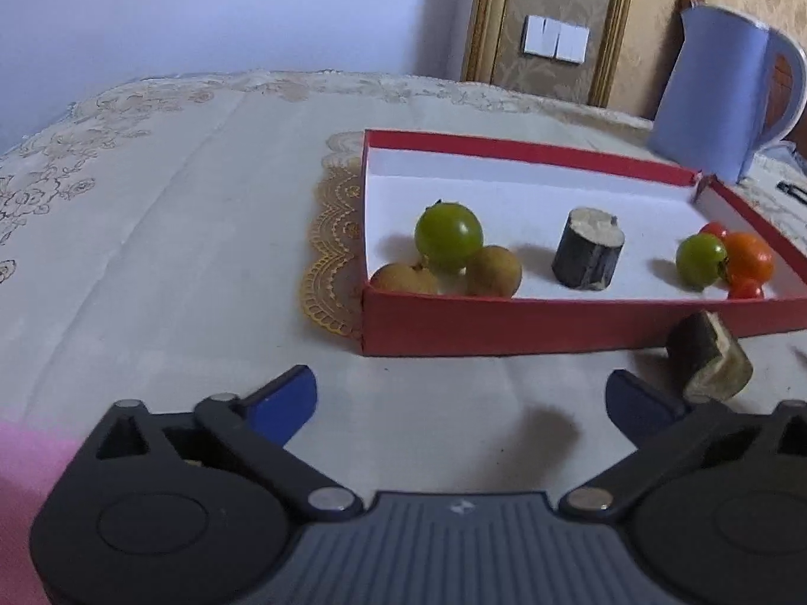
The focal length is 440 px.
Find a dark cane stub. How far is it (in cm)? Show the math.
Location: (589, 249)
Edges: (559, 240), (617, 260)
Span in the image = √((617 − 559)² + (260 − 240)²) = 61 px
True span ≈ 3.3 cm
Depth = focal length × true span / span in the image = 440 × 3.3 / 61 = 23.8 cm
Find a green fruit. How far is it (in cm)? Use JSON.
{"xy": [448, 237], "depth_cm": 21.4}
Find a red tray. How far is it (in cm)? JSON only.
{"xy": [533, 332], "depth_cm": 17.8}
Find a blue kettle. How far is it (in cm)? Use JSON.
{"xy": [722, 92], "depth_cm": 45.8}
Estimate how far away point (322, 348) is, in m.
0.172
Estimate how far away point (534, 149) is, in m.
0.334
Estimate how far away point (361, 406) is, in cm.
15.2
